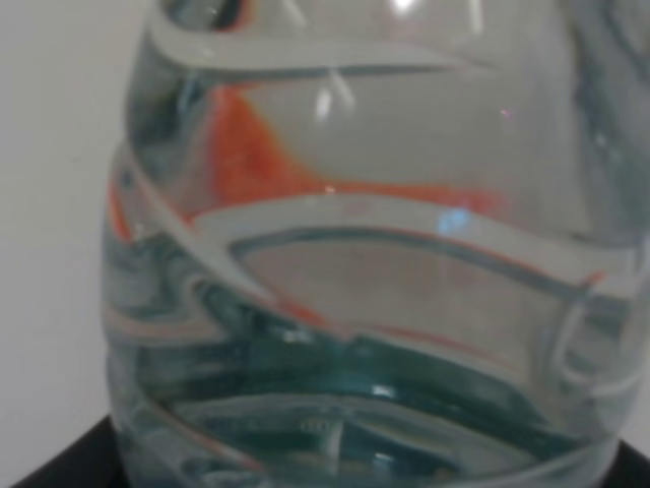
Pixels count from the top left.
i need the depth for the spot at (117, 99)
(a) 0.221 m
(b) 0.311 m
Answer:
b
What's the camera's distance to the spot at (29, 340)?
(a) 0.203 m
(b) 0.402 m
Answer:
a
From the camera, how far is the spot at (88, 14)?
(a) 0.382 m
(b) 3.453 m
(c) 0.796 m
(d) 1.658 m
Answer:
a
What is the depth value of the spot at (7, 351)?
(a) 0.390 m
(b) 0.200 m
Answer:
b
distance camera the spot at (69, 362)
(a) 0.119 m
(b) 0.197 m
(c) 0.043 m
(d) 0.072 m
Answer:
b
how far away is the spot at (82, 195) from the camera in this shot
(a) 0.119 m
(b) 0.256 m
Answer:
b
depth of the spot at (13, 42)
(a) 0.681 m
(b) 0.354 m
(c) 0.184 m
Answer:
b
